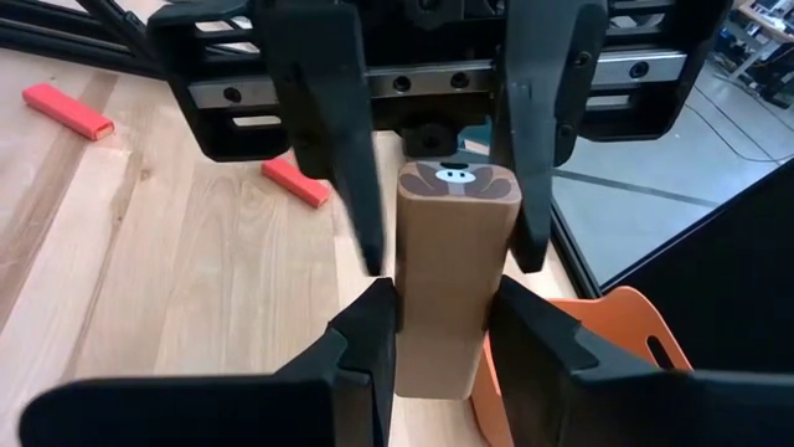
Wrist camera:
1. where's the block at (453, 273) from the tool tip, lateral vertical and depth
right by 0.1 inches, up by 0.5 inches, back by 0.5 inches
